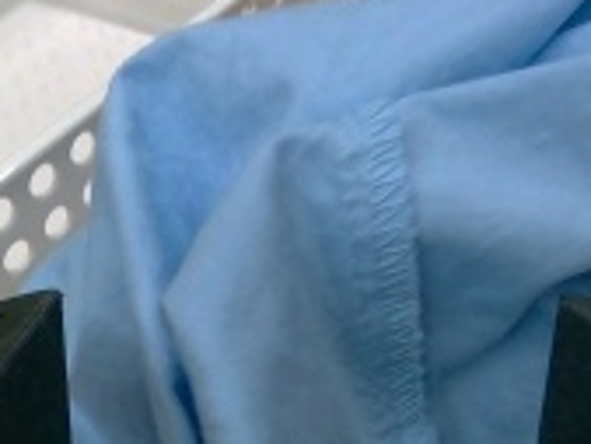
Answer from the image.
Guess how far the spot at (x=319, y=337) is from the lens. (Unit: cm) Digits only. 10.1
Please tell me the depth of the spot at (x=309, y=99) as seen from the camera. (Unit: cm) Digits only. 11.1
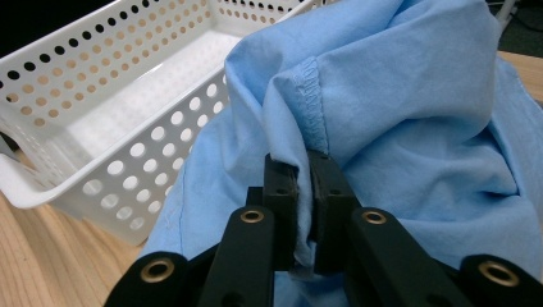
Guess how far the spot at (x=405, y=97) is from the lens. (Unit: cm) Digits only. 9.2
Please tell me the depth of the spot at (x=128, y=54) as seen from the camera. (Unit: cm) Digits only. 32.0
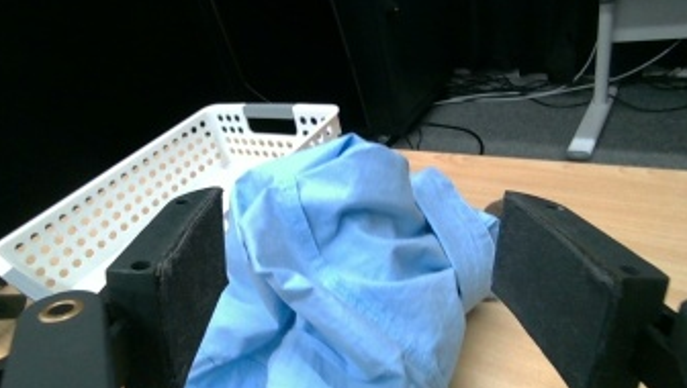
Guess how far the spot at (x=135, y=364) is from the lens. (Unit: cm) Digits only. 6.9
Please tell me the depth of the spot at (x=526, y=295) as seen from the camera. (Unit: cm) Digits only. 8.9
